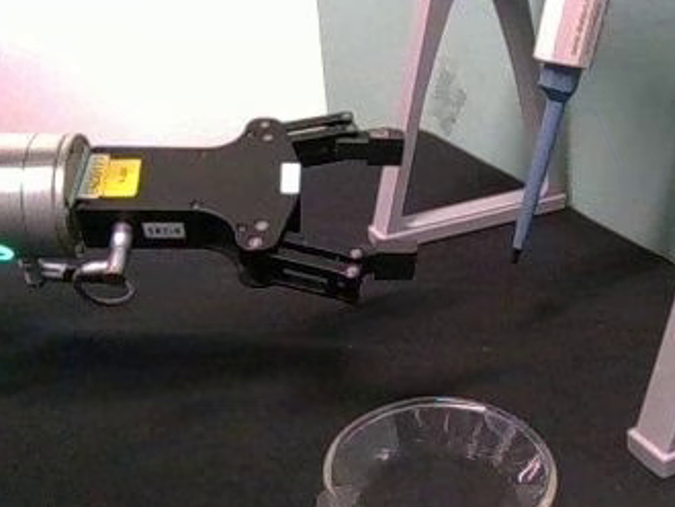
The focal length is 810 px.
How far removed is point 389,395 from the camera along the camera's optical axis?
1.385ft

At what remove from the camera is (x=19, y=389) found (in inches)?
17.95

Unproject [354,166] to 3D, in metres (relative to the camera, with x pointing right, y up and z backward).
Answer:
(0.017, 0.081, -0.752)

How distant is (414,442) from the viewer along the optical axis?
16.3cm

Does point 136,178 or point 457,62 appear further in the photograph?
point 457,62

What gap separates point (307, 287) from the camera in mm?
347

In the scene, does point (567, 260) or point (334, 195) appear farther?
point (334, 195)

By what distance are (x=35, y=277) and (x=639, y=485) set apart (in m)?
0.300

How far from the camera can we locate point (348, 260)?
339mm

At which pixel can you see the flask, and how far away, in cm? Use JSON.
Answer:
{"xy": [436, 479], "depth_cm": 16.3}

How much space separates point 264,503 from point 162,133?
0.756m

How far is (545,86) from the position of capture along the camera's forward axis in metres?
0.393

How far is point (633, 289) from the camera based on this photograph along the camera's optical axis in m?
0.508

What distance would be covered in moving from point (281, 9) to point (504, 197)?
0.510 meters

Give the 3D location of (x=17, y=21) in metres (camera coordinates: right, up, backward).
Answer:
(-0.361, 0.263, -0.938)

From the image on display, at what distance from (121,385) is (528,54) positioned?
0.360 metres

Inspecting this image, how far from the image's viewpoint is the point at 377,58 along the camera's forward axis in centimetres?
90.3
